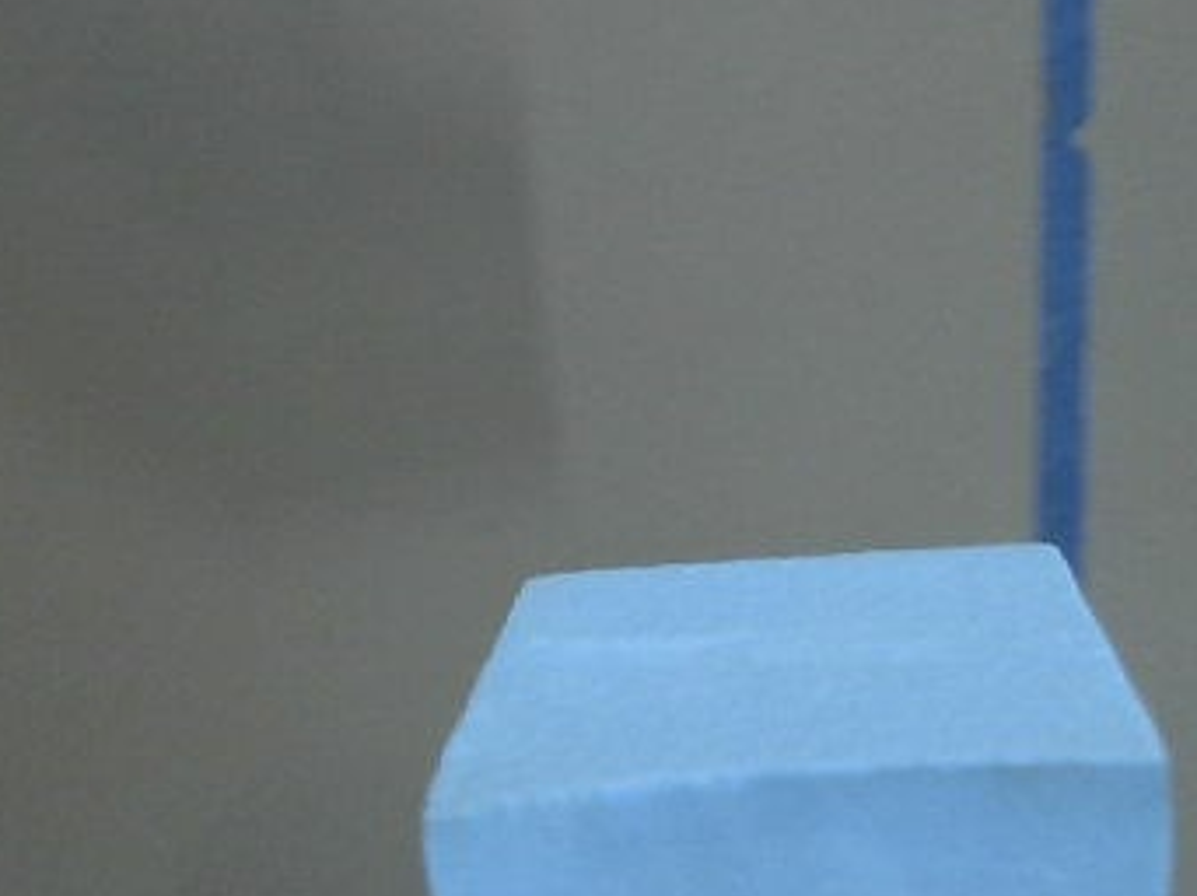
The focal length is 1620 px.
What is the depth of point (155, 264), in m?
0.284
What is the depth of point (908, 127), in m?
0.300
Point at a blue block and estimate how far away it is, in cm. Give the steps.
Location: (785, 827)
Opposite edges: (428, 819), (1167, 819)
Apparent size = 1167 − 428 = 739 px
True size ≈ 6.5 cm
Depth = focal length × true size / apparent size = 1620 × 6.5 / 739 = 14.2 cm
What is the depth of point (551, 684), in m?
0.163
